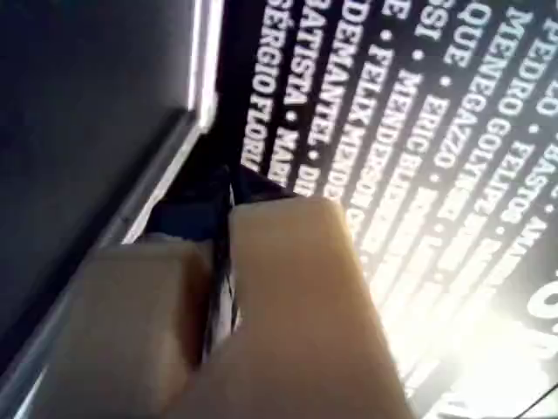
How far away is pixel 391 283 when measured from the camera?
818 mm

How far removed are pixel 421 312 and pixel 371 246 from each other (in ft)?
0.613

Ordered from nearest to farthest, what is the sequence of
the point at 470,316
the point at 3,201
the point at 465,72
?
the point at 3,201 < the point at 465,72 < the point at 470,316

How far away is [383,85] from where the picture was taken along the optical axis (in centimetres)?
58.5

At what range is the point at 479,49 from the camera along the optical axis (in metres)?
0.529

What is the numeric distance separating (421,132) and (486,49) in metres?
0.130

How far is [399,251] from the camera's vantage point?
76.4cm

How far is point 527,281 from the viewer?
2.441 ft

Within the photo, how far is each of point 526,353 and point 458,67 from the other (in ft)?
1.957

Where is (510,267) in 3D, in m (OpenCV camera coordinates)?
(0.367, 0.067, 0.733)

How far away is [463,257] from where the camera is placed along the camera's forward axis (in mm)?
741

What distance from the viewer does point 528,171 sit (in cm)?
61.6

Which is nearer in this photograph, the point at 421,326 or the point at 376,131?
the point at 376,131

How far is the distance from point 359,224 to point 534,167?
0.878 feet

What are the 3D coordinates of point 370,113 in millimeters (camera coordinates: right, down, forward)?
(114, -153, 615)

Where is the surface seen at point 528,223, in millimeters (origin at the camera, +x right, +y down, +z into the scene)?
(363, -5, 669)

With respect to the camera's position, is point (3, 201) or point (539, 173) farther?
point (539, 173)

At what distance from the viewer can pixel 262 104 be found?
0.641 meters

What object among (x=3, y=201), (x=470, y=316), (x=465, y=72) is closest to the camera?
(x=3, y=201)

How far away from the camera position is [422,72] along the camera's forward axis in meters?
0.562

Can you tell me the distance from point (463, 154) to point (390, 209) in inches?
5.56

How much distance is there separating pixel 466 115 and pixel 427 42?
11.1cm
